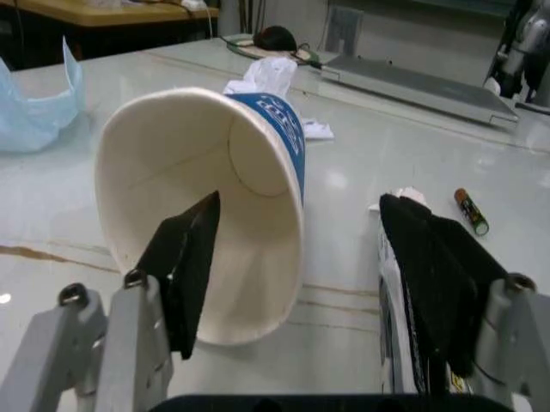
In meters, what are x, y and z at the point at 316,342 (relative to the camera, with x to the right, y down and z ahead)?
(0.021, 0.050, 0.138)

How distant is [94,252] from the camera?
0.529 ft

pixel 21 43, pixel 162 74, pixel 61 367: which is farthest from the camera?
pixel 21 43

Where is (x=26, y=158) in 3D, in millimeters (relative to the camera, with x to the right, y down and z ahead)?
(-198, -30, 220)

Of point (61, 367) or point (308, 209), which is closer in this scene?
point (61, 367)

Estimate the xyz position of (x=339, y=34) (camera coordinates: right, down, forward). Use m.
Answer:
(0.415, -0.822, 1.745)

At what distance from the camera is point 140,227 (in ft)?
0.440

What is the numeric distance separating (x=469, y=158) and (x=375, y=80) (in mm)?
196

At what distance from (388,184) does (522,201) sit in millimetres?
136

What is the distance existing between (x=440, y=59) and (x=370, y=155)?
217.4 centimetres

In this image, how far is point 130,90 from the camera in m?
0.353

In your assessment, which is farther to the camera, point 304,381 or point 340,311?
point 340,311

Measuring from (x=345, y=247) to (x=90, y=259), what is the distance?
157 millimetres

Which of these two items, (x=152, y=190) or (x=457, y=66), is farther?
(x=457, y=66)

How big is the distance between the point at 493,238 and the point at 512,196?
0.290 ft

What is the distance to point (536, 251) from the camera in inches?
8.49

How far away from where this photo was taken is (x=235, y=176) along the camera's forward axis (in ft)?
0.705

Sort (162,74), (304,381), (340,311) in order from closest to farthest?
(304,381)
(340,311)
(162,74)

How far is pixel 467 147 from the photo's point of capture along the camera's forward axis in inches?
14.06

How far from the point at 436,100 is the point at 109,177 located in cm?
48.0

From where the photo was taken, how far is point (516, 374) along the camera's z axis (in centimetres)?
6.7

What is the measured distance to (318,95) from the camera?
1.443ft

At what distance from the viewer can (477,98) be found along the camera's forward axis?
0.477 m
